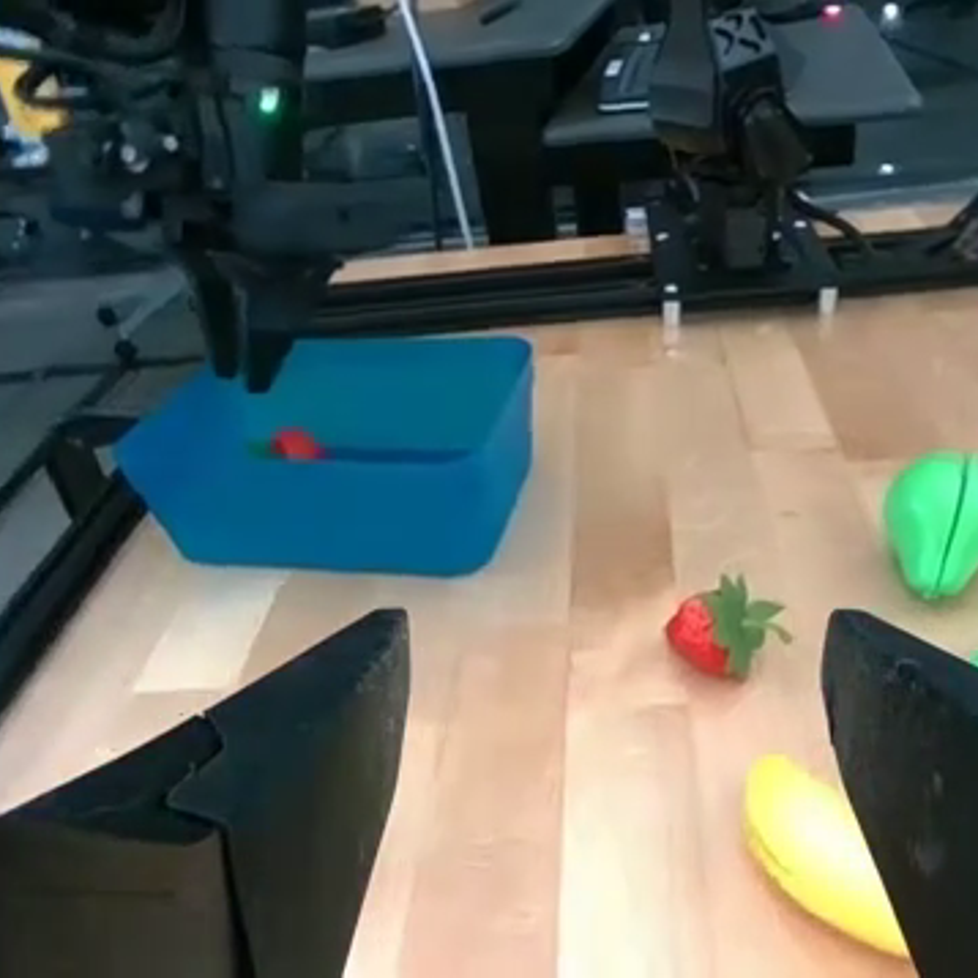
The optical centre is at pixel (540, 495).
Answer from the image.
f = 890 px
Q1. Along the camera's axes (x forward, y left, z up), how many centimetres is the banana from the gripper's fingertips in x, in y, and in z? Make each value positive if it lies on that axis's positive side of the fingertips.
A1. (15.0, -6.7, -8.0)

